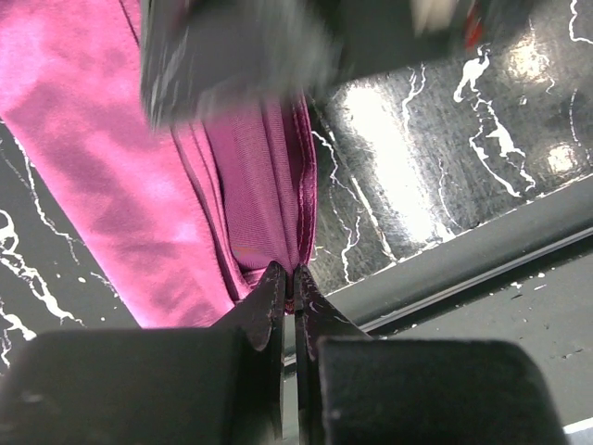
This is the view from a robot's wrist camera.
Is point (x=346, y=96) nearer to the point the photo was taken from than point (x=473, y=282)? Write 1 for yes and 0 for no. 1
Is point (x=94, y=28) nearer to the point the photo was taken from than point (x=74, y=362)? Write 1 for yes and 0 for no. 0
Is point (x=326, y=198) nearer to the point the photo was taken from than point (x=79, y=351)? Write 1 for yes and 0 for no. 0
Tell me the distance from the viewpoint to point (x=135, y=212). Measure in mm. 202 millimeters
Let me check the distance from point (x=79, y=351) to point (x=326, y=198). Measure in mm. 175 millimeters
